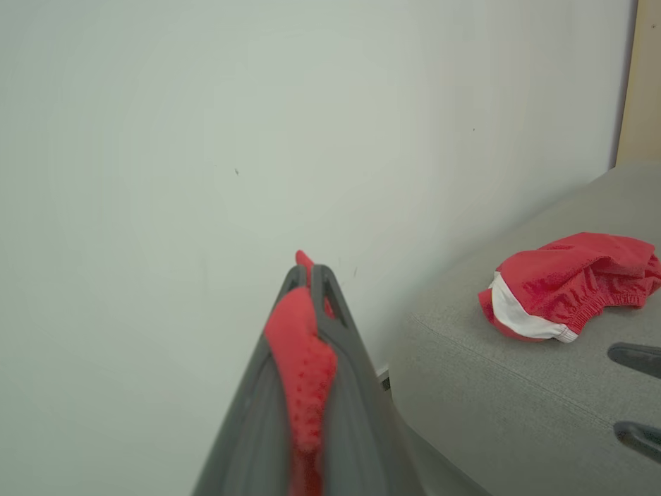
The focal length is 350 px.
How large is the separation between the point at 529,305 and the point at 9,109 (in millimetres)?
631

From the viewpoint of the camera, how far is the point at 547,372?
420 millimetres

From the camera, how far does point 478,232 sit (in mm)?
905

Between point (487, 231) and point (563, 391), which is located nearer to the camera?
point (563, 391)

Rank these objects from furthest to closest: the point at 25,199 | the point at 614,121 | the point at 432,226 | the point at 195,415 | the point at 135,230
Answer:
the point at 614,121 > the point at 432,226 > the point at 195,415 > the point at 135,230 > the point at 25,199

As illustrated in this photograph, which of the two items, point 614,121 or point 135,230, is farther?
point 614,121

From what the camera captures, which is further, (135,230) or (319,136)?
(319,136)

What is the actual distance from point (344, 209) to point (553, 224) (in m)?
0.49

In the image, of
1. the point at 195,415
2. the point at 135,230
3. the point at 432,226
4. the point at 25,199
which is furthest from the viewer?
the point at 432,226

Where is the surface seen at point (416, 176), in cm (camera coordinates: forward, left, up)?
(71.1, -17.5, 14.5)

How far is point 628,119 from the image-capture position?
1.16m

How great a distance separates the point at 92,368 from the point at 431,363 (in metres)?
0.48

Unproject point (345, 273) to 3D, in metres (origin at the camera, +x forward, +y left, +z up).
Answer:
(0.652, -0.029, -0.048)

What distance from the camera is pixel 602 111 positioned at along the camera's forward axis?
121.8cm

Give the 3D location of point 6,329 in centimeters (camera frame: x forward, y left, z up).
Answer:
(34.7, 37.1, -9.2)

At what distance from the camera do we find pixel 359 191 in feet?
2.06

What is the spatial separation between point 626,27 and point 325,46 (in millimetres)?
1273

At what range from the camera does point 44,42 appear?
0.32 meters

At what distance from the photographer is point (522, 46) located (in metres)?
0.82

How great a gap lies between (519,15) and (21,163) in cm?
97.2

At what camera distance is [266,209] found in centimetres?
52.1

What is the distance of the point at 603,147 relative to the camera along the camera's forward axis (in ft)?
4.27

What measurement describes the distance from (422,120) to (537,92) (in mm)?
451
